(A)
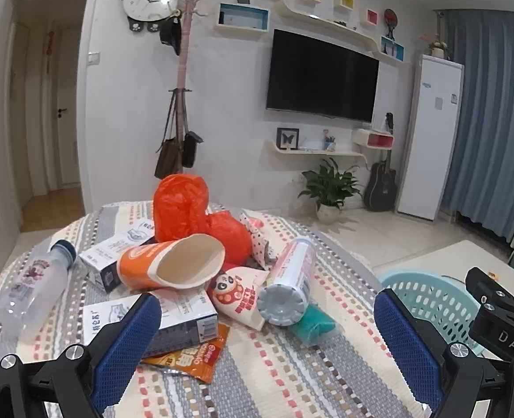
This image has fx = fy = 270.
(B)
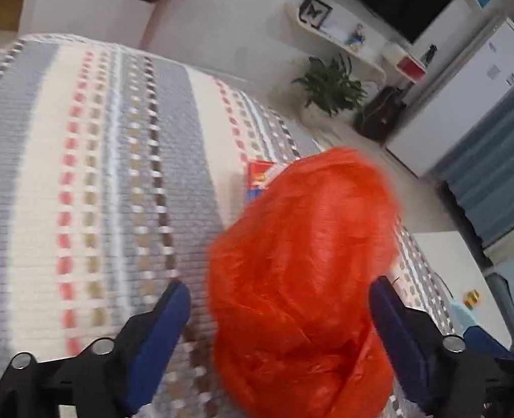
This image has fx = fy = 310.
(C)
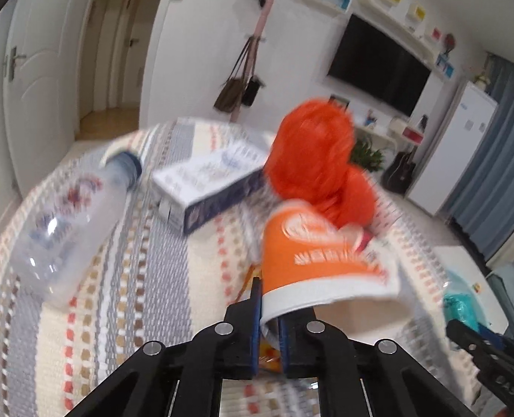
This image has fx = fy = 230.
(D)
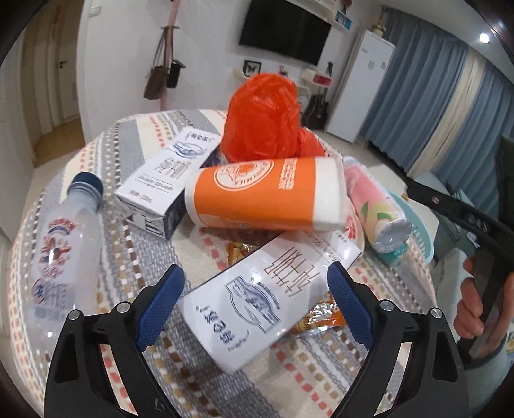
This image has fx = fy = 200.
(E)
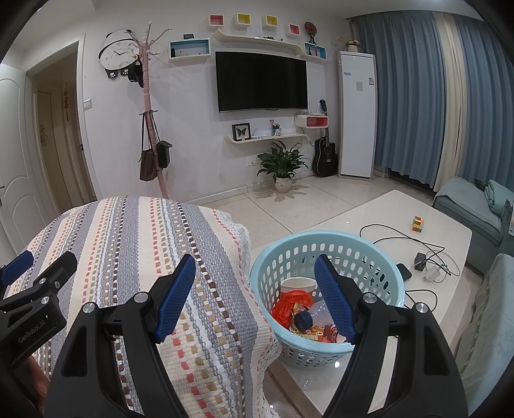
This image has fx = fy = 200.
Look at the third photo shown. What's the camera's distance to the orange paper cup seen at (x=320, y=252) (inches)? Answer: 4.1 inches
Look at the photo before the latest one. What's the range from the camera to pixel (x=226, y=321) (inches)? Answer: 3.8 inches
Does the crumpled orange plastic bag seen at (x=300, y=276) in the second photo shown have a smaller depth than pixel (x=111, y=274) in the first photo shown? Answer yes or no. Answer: yes
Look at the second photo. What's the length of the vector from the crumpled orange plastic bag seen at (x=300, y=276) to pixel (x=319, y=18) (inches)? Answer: 73.8 inches
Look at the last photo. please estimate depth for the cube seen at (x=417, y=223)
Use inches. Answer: 28.5 inches
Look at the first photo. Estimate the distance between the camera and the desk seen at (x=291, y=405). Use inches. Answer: 7.6 inches
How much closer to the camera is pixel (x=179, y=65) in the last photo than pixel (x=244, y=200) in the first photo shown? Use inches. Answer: 31.8 inches
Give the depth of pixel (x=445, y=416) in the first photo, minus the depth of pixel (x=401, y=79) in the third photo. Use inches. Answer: -59.7 inches
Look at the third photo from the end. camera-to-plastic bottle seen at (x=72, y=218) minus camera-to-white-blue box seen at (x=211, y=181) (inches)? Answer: -3.3 inches
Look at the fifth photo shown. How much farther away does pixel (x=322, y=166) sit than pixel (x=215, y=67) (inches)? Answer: 37.5 inches
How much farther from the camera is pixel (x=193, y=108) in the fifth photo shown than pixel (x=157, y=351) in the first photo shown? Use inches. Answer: 53.2 inches
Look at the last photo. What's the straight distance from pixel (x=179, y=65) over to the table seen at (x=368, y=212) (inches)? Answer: 73.7 inches
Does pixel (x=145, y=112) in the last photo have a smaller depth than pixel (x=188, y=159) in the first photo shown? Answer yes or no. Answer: yes
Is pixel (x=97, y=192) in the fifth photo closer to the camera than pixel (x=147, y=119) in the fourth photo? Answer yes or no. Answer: no
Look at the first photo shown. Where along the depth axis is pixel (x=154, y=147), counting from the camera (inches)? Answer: 67.8 inches
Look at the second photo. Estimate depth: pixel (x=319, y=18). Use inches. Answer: 61.2 inches
